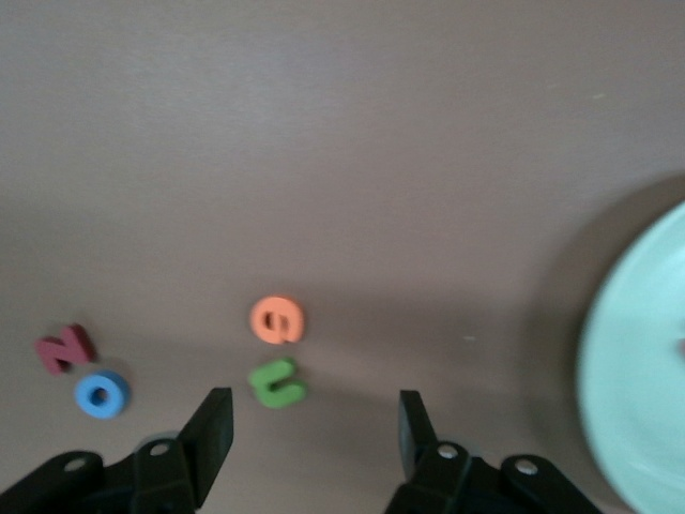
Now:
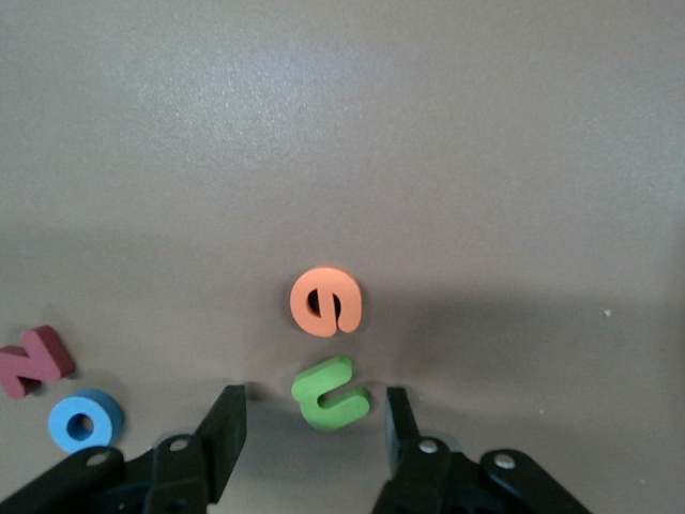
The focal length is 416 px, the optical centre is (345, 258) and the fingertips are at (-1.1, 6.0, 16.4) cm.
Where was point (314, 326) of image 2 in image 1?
[268, 336]
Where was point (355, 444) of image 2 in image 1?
[294, 418]
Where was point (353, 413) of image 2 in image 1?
[294, 396]
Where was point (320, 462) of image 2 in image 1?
[268, 430]
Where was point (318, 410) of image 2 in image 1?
[269, 394]
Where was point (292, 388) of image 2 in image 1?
[251, 377]
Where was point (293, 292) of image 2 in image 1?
[255, 313]
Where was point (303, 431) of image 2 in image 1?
[256, 407]
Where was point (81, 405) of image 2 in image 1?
[100, 381]
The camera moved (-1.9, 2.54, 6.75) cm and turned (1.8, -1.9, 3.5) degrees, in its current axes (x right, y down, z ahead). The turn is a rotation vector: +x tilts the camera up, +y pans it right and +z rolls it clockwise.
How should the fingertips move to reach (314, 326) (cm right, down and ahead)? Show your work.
In image 1: (268, 336)
Lens distortion: small
Without the rotation = (268, 336) rotated by (-1.8, 1.9, -3.5) degrees = (287, 353)
Parallax in x = 287 - 314 = -27 px
Pixels from centre = 287 - 345 = -58 px
Depth = (focal length * move right - pixels from centre * move ahead) / parallax = (416 * (-1.9) - (-58) * 6.75) / (-27) = (-790.4 - (-391.5)) / (-27) = -398.9 / (-27) = 14.8 cm
Right of the camera = (x - centre x) * depth / focal length = (314 - 345) * 14.8 / 416 = -1.1 cm
Down from the camera = (y - centre y) * depth / focal length = (326 - 258) * 14.8 / 416 = 2.4 cm
From the fingertips = (right, down, depth) - fingertips = (-1.1, 2.4, 14.8) - (-1.1, 6.0, 16.4) = (0.0, -3.6, -1.6) cm
Between the fingers? no
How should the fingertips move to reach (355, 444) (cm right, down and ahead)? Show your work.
In image 1: (294, 418)
Lens distortion: small
Without the rotation = (294, 418) rotated by (-1.8, 1.9, -3.5) degrees = (318, 435)
Parallax in x = 318 - 355 = -37 px
Pixels from centre = 318 - 345 = -27 px
Depth = (focal length * move right - pixels from centre * move ahead) / parallax = (416 * (-1.9) - (-27) * 6.75) / (-37) = (-790.4 - (-182.25)) / (-37) = -608.15 / (-37) = 16.4 cm
Right of the camera = (x - centre x) * depth / focal length = (355 - 345) * 16.4 / 416 = 0.4 cm
Down from the camera = (y - centre y) * depth / focal length = (444 - 258) * 16.4 / 416 = 7.3 cm
From the fingertips = (right, down, depth) - fingertips = (0.4, 7.3, 16.4) - (-1.1, 6.0, 16.4) = (1.5, 1.3, 0.0) cm
Between the fingers? maybe
